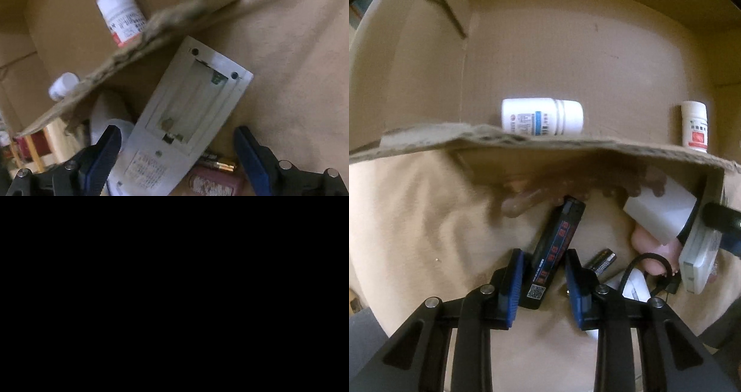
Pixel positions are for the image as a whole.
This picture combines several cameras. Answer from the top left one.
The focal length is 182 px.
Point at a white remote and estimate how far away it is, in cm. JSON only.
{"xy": [194, 113], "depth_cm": 9.2}
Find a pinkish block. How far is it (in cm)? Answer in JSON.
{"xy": [214, 189], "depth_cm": 10.4}
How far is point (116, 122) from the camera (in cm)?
12.2
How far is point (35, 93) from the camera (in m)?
0.207
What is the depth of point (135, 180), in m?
0.103
